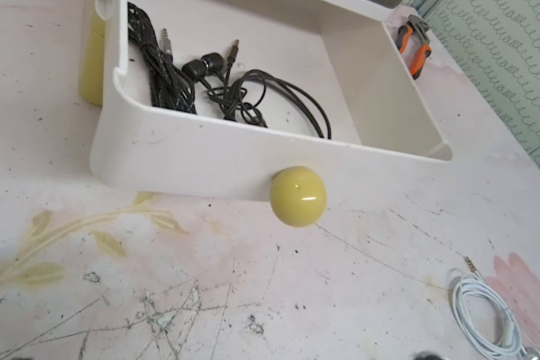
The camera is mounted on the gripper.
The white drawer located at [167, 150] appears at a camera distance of 17.2 centimetres.
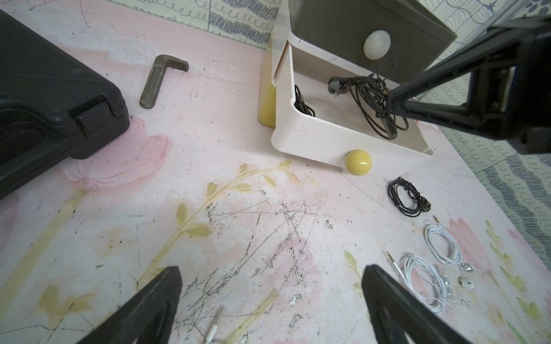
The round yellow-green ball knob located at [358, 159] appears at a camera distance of 21.8 centimetres.
